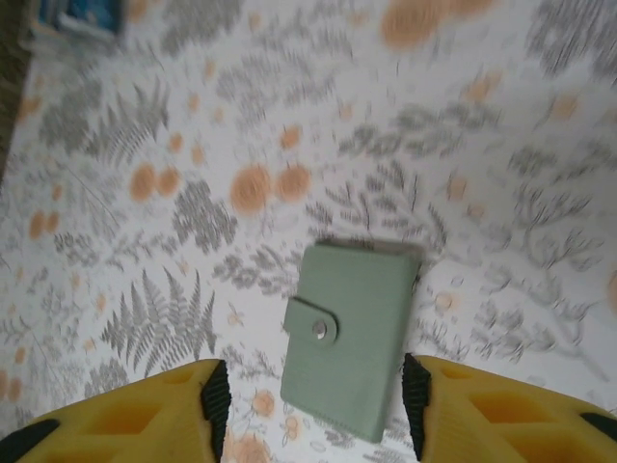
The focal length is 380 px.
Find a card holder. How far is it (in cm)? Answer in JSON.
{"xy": [352, 333], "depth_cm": 22.2}
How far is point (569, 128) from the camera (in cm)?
20.0
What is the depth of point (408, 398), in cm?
9.1
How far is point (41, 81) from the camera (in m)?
0.566
